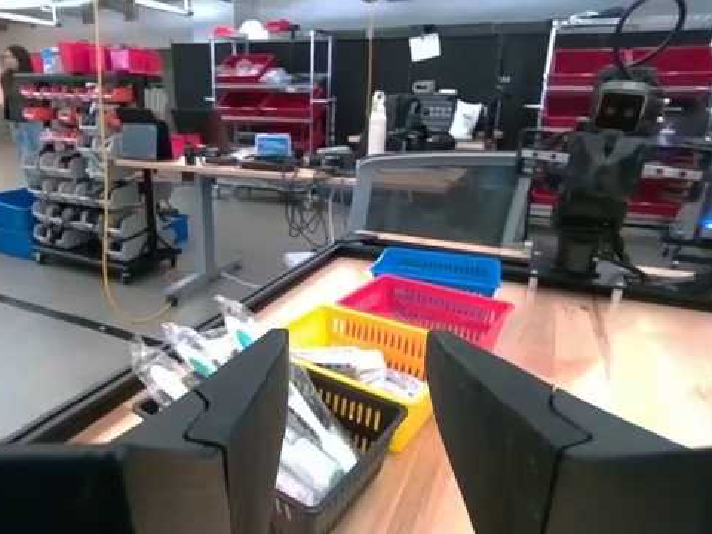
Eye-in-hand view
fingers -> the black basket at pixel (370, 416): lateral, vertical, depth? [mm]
Right by 26 mm / down by 156 mm / forward by 187 mm.

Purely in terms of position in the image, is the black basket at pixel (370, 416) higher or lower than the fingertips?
Lower.

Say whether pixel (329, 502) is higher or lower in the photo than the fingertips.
Lower.

